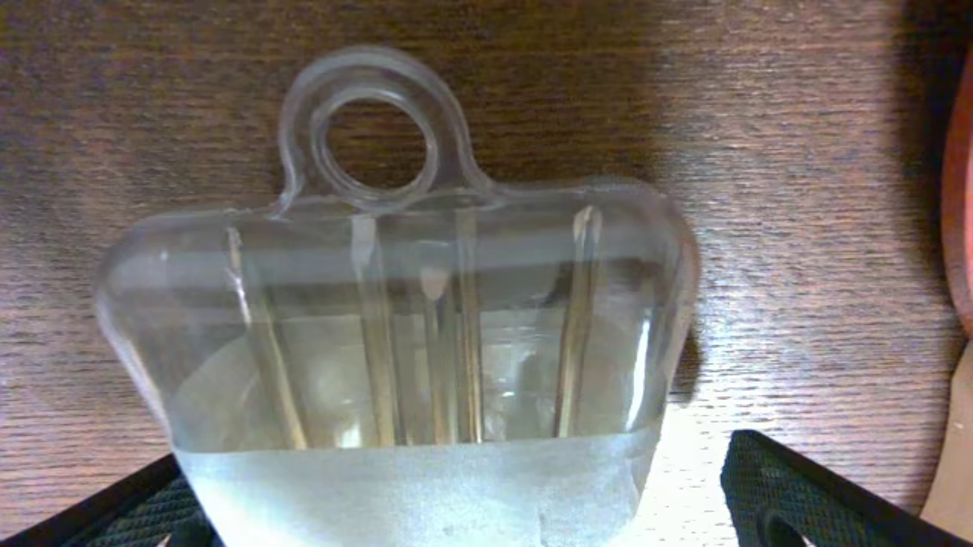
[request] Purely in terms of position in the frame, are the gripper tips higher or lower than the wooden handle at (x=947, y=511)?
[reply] Higher
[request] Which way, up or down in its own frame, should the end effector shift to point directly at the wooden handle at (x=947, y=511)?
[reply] Down
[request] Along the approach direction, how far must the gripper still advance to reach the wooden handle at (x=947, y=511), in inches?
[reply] 0.5 inches
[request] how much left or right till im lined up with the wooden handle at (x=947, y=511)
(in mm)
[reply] Right: 114 millimeters
